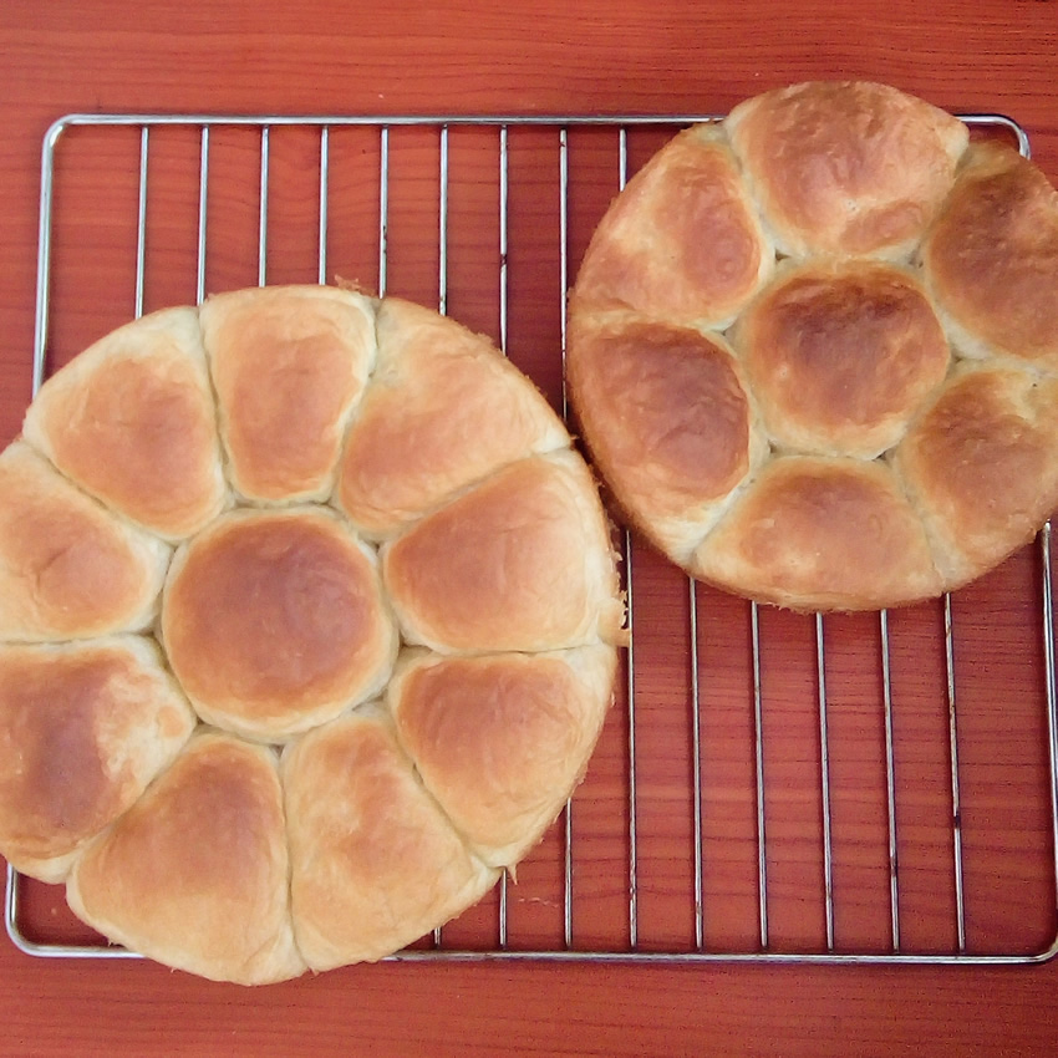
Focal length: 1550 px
Along its longest axis, the golden brown bread roll @ (367, 845) measures 9.0 cm.
The span of the center bread roll @ (276, 622) from edge to edge is 9.1 cm.
The golden brown bread roll @ (367, 845) is approximately 6.2 cm in width.
